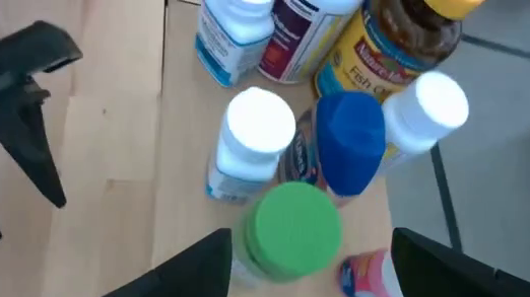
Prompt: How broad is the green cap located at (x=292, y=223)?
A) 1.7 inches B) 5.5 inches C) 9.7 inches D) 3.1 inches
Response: A

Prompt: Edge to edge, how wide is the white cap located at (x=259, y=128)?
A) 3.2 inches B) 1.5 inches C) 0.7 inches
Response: B

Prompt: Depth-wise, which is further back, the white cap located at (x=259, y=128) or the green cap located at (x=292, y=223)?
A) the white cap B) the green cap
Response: A

